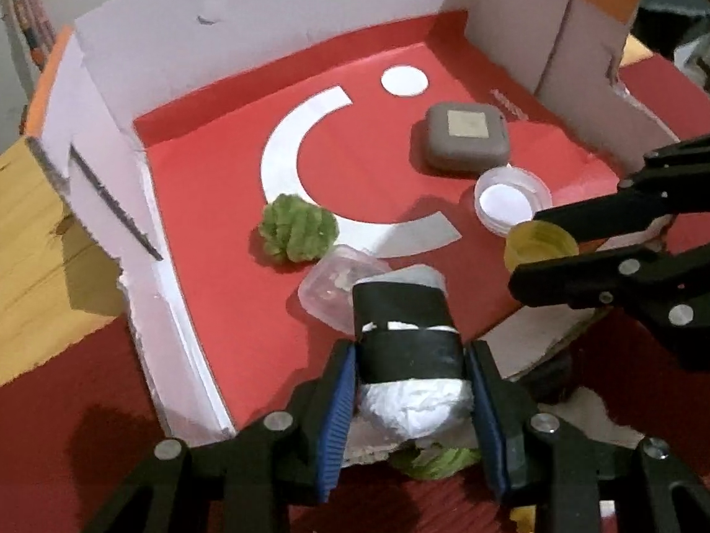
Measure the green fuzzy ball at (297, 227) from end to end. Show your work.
Real span ≈ 3.0 cm
Edges: (281, 263), (309, 203)
Span in pixels = √((309 - 281)² + (263 - 203)²) = 66 px
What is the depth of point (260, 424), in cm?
7.4
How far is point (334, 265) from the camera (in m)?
0.16
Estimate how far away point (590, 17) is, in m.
0.18
